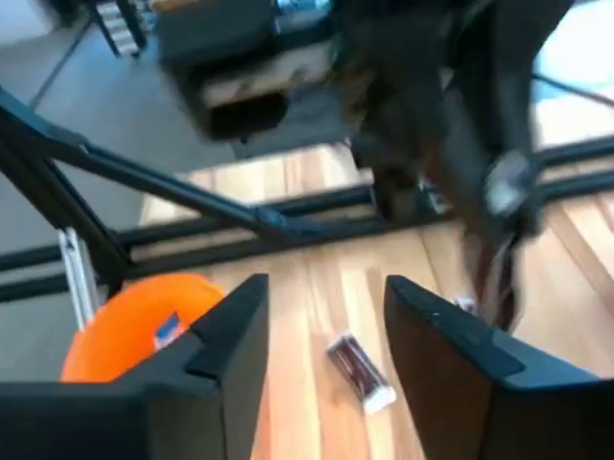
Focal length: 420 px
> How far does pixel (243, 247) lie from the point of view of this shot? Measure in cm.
51.5
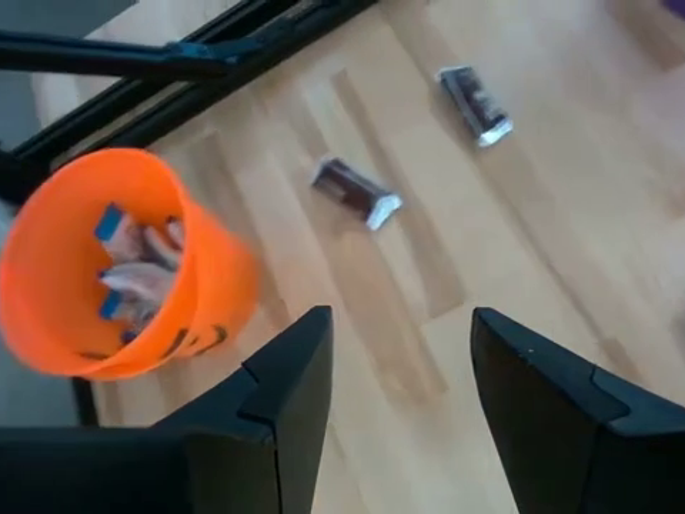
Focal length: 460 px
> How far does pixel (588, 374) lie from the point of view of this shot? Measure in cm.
7.0
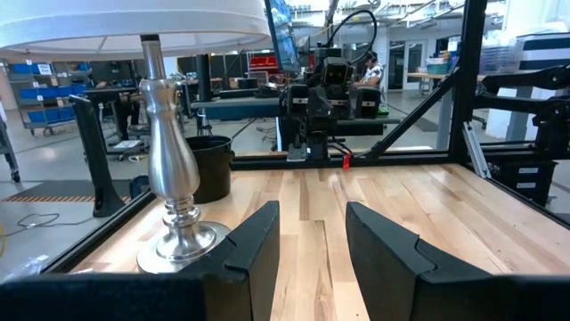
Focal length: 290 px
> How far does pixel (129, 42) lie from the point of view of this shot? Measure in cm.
30.5
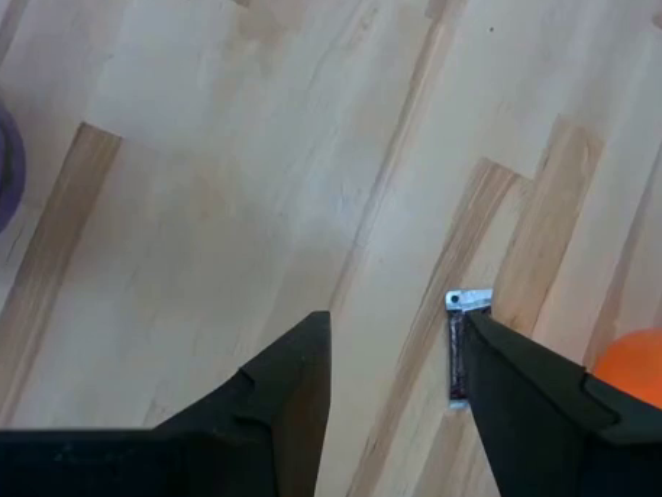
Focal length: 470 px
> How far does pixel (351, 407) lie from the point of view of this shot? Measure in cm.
29.3
